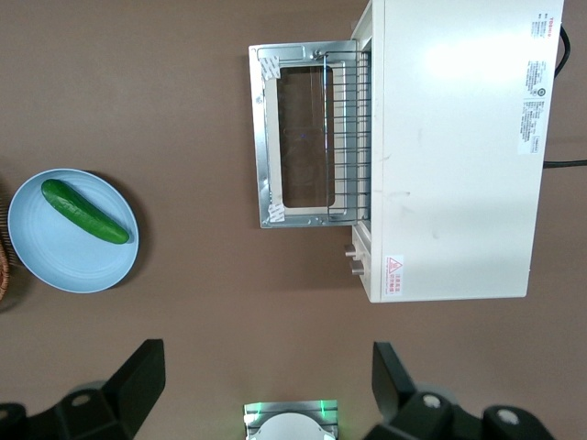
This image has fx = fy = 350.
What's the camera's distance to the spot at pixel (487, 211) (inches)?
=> Roughly 17 in.
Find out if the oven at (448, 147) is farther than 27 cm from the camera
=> Yes.
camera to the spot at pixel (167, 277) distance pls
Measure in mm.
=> Roughly 661 mm.
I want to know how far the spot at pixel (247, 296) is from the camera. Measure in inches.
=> Roughly 27 in.
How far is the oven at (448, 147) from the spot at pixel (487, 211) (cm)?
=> Roughly 9 cm.
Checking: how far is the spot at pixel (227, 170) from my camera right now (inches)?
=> Roughly 24 in.
